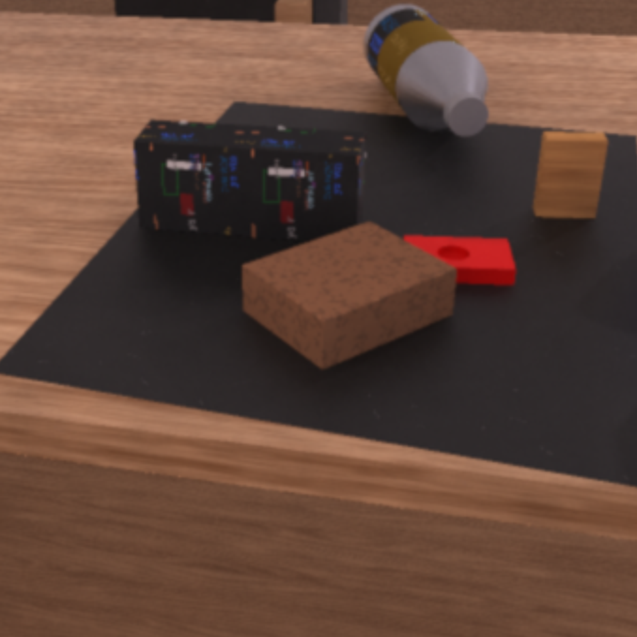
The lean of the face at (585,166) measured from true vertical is 0 deg.
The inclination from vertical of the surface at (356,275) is 90 deg.
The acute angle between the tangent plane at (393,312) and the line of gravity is 0 deg.
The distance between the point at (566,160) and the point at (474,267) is 4.5 inches.
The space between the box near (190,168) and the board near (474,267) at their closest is 1.2 inches.
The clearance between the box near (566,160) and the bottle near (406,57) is 3.5 inches.
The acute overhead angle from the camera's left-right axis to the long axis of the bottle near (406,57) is 79 deg.
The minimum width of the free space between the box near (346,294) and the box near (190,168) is 1.0 inches.
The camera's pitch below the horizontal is 32 deg.
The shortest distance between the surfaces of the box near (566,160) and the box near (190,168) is 4.5 inches.
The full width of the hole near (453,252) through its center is 0.8 inches.
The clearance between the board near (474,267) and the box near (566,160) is 2.3 inches.
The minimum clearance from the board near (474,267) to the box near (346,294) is 0.2 inches.
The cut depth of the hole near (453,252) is 0.2 inches.
